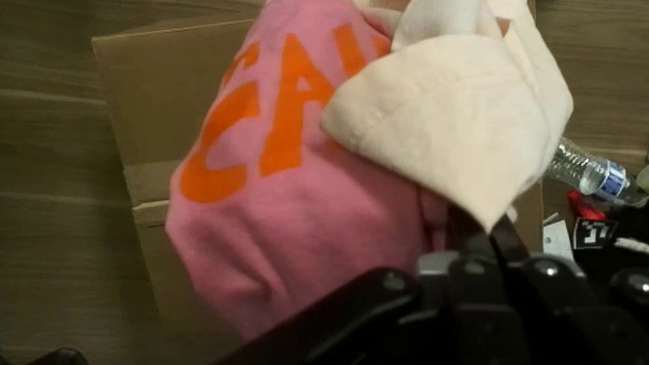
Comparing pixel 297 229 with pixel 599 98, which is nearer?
pixel 297 229

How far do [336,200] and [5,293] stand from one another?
1.007 m

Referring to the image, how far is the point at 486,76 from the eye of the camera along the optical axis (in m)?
0.147

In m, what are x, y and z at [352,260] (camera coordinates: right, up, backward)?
(0.008, -0.022, -0.165)

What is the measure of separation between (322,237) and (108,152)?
0.828 meters

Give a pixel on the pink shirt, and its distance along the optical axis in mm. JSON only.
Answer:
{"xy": [287, 194], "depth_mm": 166}

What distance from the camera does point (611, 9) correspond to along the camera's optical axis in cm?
83.8

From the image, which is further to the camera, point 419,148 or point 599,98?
point 599,98

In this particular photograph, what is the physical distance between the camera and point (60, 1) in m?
0.845

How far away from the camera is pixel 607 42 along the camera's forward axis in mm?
853

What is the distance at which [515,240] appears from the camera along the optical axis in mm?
141

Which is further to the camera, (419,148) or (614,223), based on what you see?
(614,223)

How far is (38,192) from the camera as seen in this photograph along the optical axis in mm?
944

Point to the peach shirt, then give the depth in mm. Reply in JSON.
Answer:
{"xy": [454, 108], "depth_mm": 147}

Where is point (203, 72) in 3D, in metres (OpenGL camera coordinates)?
(-0.124, 0.114, -0.603)

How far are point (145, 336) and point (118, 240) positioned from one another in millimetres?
185

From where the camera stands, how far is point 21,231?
0.967 metres

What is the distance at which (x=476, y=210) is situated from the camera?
0.145 meters

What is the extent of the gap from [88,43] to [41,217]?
0.970ft
